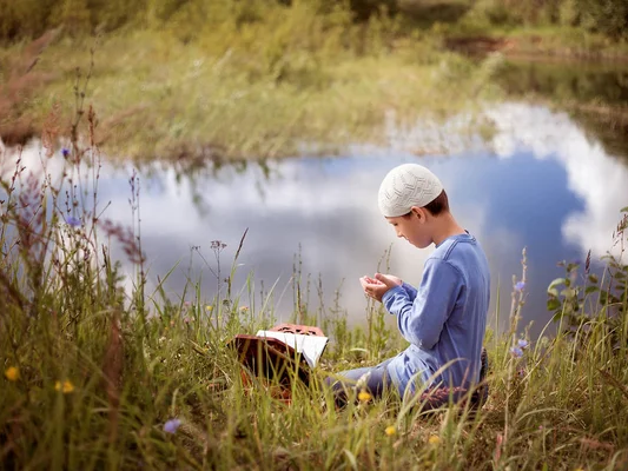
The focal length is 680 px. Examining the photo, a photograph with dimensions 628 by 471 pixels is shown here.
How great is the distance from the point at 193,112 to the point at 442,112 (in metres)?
2.56

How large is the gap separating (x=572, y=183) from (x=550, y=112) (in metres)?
1.49

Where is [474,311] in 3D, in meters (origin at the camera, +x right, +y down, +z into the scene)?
(0.39, 0.19, 1.66)

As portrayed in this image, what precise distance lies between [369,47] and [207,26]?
2034 mm

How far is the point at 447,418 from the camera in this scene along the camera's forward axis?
4.26ft

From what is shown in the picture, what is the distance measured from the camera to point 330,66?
7764 mm

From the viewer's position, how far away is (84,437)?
1.19 meters

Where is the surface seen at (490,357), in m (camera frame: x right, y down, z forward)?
(0.68, 0.47, 2.58)

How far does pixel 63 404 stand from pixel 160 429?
0.24 meters

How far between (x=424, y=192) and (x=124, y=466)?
0.93 metres

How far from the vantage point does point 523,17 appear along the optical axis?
7.45 m

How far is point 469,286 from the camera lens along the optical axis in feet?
5.37

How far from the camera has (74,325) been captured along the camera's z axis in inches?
61.7

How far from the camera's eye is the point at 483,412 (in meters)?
1.82

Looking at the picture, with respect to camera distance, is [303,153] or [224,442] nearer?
[224,442]

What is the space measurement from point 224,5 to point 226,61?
816mm

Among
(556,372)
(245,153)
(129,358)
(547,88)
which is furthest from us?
(547,88)

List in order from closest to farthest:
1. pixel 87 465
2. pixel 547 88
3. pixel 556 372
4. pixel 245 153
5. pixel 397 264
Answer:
1. pixel 87 465
2. pixel 556 372
3. pixel 397 264
4. pixel 245 153
5. pixel 547 88

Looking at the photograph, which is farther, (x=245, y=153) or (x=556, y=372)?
(x=245, y=153)

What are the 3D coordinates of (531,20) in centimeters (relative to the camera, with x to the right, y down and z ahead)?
(238, -235, 737)

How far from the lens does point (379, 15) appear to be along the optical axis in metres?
8.13

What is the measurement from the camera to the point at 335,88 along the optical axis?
720cm

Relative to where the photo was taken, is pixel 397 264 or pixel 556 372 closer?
pixel 556 372
